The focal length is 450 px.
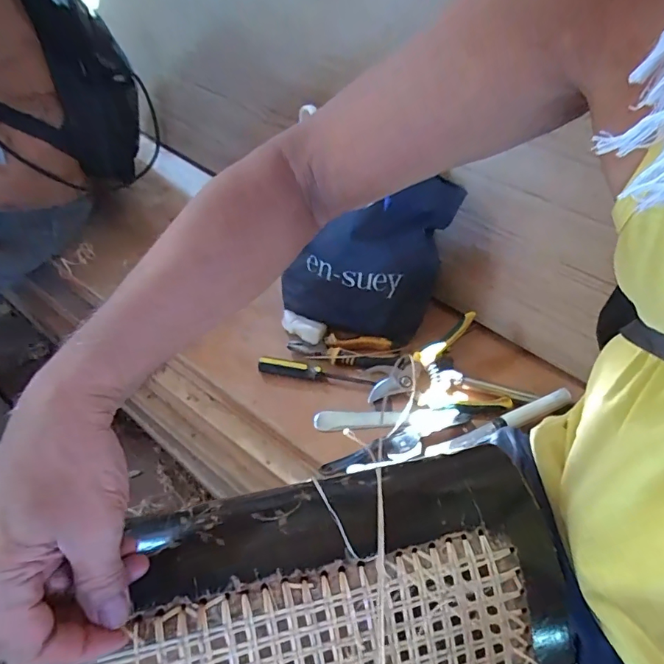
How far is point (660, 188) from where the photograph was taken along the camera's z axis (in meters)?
0.178

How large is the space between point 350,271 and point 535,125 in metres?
0.353

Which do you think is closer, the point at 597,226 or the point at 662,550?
the point at 662,550

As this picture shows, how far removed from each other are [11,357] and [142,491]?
45.0cm

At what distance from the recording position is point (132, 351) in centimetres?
27.5

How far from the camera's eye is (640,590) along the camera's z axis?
0.826ft

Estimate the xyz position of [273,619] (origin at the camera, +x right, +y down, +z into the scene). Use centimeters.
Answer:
(-3.7, 18.0, 27.8)

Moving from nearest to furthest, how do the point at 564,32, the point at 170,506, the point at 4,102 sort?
1. the point at 564,32
2. the point at 4,102
3. the point at 170,506

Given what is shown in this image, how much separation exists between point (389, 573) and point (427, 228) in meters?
0.458

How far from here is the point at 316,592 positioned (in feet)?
0.935

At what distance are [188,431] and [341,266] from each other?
0.348 meters

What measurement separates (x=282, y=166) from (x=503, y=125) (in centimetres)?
14.9

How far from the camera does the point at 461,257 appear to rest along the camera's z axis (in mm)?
664

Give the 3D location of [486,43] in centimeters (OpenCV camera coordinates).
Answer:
(7.7, -14.4, 23.1)

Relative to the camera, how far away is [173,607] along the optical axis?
0.899ft

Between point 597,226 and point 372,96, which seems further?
point 597,226

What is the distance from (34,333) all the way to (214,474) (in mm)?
623

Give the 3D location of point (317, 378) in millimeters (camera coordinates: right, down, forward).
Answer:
(-19, 63, 610)

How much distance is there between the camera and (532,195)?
0.576 metres

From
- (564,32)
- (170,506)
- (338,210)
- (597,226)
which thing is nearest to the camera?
(564,32)

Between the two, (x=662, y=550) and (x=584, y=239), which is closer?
(x=662, y=550)

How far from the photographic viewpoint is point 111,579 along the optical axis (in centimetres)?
24.8

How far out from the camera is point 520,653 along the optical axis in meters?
0.294
